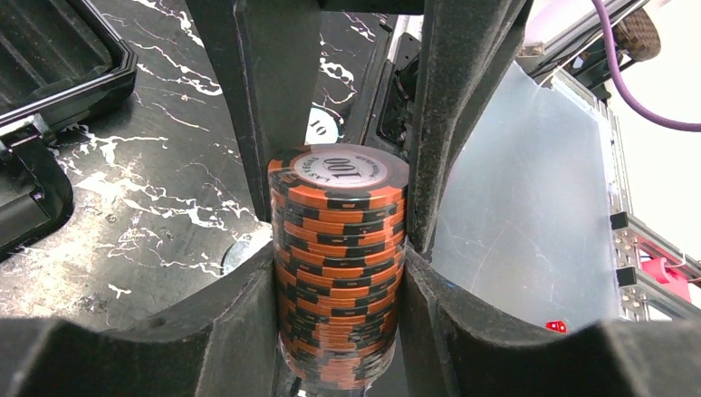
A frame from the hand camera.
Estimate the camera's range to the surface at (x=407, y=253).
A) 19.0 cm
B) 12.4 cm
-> B) 12.4 cm
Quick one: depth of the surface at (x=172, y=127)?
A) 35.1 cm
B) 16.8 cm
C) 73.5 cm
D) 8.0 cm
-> A) 35.1 cm
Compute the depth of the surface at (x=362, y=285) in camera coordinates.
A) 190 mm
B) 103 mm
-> B) 103 mm
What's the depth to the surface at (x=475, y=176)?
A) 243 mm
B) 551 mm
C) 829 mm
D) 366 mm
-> B) 551 mm
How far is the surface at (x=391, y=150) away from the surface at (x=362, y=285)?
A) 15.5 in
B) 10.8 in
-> A) 15.5 in
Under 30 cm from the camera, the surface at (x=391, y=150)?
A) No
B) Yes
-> A) No
